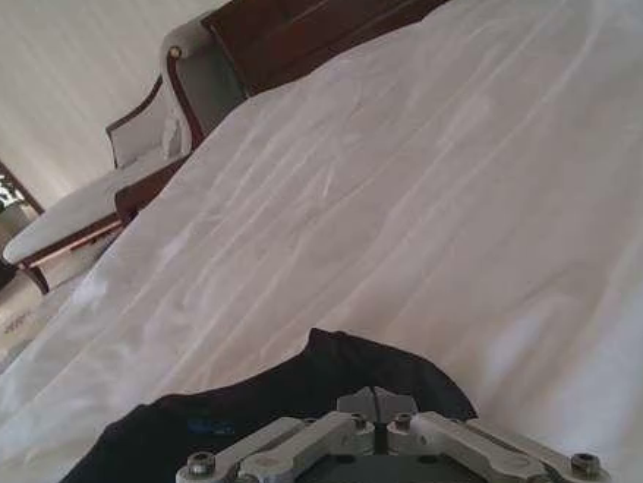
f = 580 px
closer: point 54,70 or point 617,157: point 617,157
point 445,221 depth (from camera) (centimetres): 50
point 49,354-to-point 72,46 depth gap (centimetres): 283
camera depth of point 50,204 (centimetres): 419
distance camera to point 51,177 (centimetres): 407
